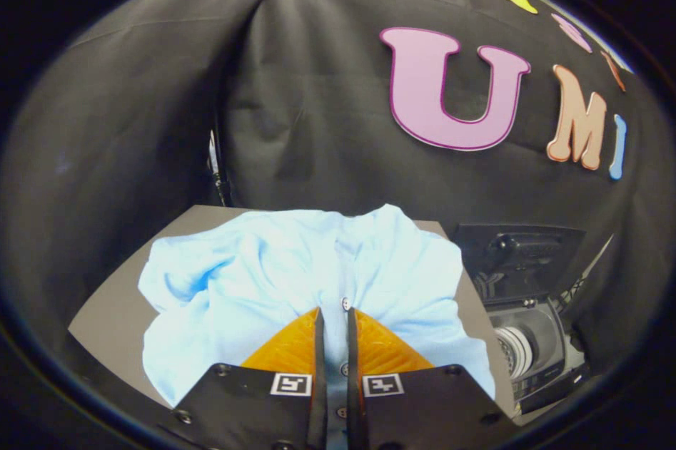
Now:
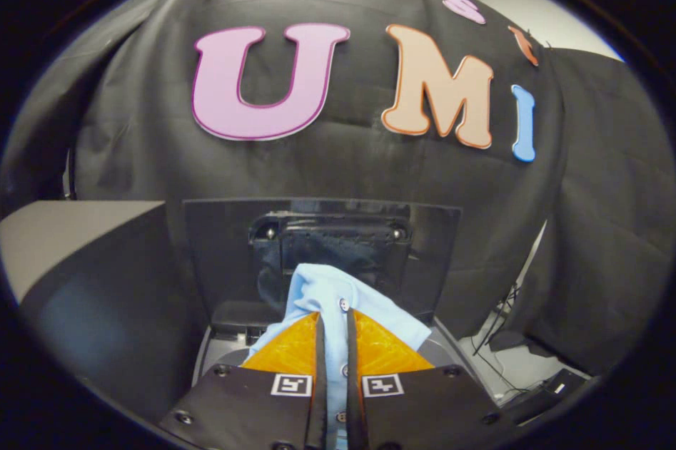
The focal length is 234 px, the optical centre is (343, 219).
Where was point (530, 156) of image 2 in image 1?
[619, 175]
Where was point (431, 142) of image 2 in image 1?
[566, 165]
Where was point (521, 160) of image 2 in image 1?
[613, 179]
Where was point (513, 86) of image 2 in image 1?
[615, 116]
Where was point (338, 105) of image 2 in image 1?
[516, 129]
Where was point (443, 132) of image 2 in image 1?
[576, 158]
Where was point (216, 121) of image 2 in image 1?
[418, 126]
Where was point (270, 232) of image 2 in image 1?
[503, 244]
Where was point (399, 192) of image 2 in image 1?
[540, 201]
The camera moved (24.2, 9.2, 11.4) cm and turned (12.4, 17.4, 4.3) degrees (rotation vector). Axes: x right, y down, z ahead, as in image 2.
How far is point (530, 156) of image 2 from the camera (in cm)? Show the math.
Same point in image 1: (619, 175)
Lens distortion: too large to triangulate
Depth by eye: about 53.6 cm
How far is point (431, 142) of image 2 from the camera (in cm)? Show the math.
Same point in image 1: (566, 165)
Lens distortion: too large to triangulate
Depth by eye: about 44.6 cm
